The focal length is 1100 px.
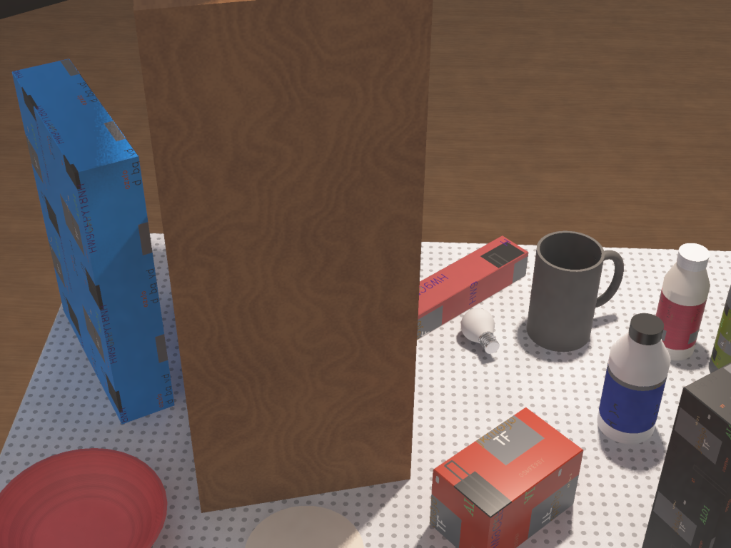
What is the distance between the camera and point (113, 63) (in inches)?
117.04

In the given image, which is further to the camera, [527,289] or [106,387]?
[527,289]

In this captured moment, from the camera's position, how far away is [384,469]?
1.010 meters

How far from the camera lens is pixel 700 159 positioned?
2.615m

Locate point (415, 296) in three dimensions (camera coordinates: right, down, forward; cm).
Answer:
(4.1, 1.8, 88.8)

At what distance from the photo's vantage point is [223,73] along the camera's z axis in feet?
2.396

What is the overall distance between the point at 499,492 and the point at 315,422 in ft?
0.548

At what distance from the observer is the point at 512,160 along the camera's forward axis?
260.7 cm

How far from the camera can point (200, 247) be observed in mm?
813

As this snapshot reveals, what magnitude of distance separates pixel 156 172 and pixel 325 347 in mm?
219

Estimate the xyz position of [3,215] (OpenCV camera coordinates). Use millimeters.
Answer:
(-796, -129, 2421)

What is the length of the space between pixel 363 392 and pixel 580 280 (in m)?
0.287

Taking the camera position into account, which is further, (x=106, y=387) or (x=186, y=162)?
(x=106, y=387)

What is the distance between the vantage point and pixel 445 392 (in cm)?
111.7

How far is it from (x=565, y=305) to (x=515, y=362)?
0.082 meters

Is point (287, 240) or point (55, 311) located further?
point (55, 311)

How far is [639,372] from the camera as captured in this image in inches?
39.61
